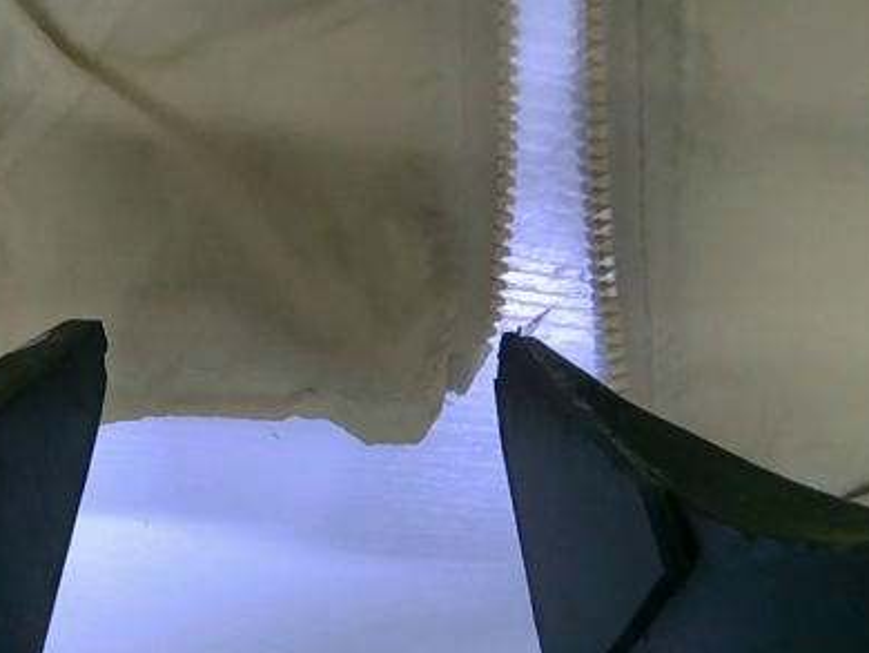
From the fingertips, the distance to the fabric at (30, 18) comes to 7 cm.
